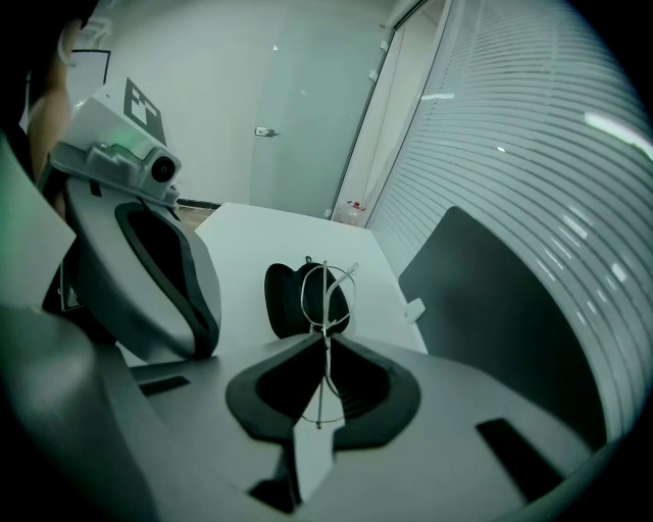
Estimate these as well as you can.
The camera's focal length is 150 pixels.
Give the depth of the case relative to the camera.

I'd say 26.2 centimetres.

